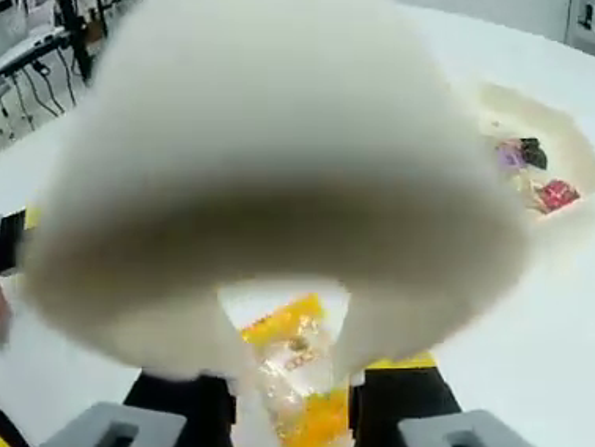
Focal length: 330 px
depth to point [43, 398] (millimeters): 140
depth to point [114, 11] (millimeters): 3236
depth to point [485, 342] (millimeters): 155
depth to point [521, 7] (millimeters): 1561
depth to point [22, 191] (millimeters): 295
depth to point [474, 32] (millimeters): 606
